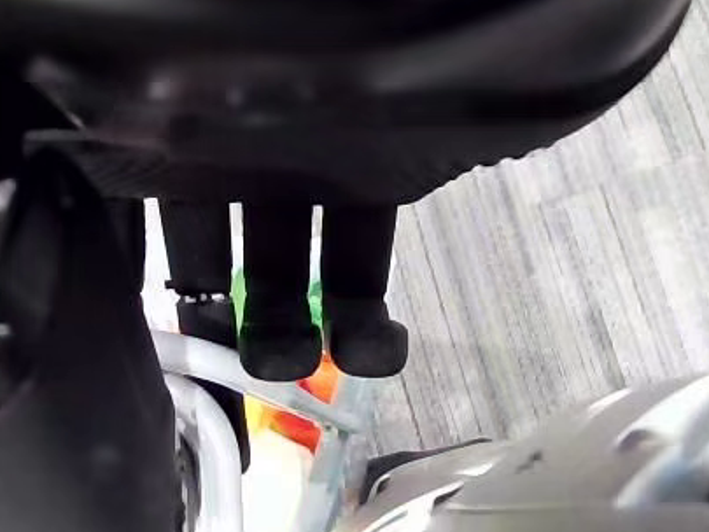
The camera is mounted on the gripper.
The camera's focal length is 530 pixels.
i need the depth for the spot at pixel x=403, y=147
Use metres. 0.063 metres.
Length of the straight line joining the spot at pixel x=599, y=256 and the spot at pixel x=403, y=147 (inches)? 24.2 inches.
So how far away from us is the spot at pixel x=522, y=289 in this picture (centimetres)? 62.5 centimetres.
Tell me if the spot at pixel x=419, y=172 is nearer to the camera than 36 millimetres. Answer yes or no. No.
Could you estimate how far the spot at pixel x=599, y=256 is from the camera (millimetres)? 620 millimetres.
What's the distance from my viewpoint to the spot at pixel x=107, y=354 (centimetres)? 6.2 centimetres.
